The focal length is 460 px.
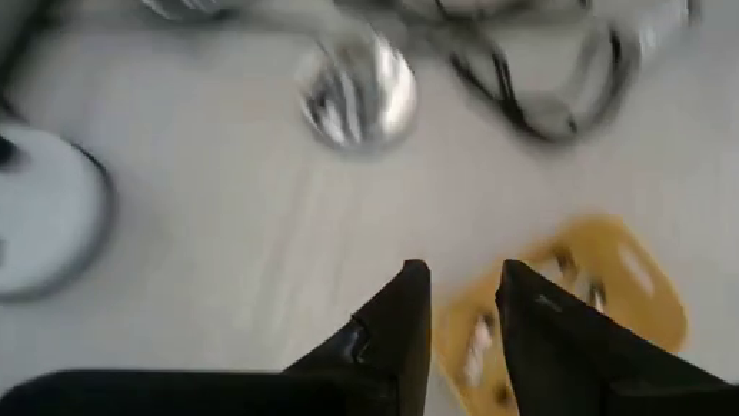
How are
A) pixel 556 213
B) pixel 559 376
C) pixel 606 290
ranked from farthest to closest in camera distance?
pixel 556 213 > pixel 606 290 > pixel 559 376

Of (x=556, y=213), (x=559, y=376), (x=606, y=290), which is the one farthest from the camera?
(x=556, y=213)

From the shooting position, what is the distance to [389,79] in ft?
1.286

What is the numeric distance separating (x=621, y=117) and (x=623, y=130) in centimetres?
1.2

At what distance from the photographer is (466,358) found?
0.320 meters

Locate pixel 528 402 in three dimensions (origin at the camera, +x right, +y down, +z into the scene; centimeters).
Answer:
(2.8, 3.5, 8.1)

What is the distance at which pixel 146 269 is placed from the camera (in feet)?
1.189

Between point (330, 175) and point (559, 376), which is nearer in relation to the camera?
point (559, 376)

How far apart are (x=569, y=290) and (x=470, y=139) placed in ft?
0.475

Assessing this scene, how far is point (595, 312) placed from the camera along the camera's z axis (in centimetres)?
7.8

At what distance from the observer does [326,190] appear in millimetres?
376

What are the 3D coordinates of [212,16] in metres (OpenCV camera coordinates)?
(-0.141, -0.173, 0.426)

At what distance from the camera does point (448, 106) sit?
1.295ft

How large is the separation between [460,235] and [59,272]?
29.6cm

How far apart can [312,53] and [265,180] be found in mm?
124

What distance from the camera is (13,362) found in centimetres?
34.6

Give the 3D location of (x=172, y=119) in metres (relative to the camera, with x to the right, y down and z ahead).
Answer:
(-0.164, -0.074, 0.399)

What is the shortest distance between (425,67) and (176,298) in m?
0.276

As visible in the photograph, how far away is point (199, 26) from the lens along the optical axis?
0.424 meters

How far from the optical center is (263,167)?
1.258ft

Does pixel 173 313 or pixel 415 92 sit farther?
pixel 415 92

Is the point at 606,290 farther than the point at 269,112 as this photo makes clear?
No

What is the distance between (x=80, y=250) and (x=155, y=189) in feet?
0.220
